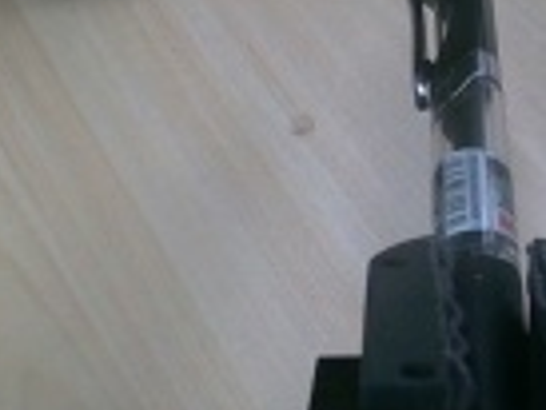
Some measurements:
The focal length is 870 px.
Please determine whether the spot at (408,65) is closer to the camera than the spot at (37,49). Answer: Yep
How far does the camera sit from the black pen? Answer: 120 millimetres
Check: the spot at (316,268) nearer than 400 millimetres to camera? Answer: Yep
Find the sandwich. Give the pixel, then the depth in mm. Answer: Not in frame
